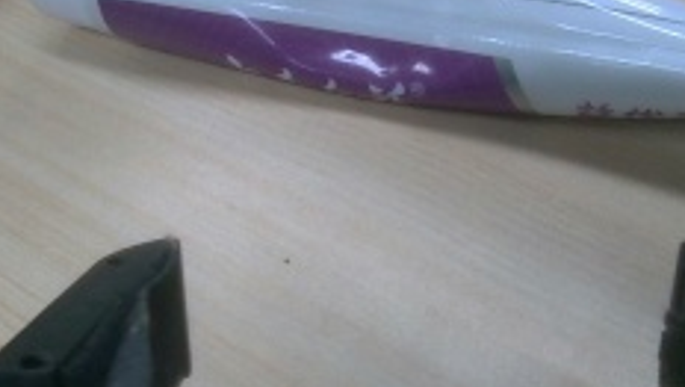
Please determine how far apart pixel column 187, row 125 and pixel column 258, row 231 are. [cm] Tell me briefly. Just about 3.7 cm.
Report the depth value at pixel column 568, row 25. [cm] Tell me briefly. 13.1 cm or so.
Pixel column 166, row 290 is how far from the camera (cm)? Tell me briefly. It's roughly 8.6 cm from the lens.
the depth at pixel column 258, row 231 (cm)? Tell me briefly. Approximately 14.7 cm.
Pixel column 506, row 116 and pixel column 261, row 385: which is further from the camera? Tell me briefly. My answer is pixel column 506, row 116.
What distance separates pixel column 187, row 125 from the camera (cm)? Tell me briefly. It's 16.4 cm away.
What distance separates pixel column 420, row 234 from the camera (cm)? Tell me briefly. About 14.3 cm from the camera.
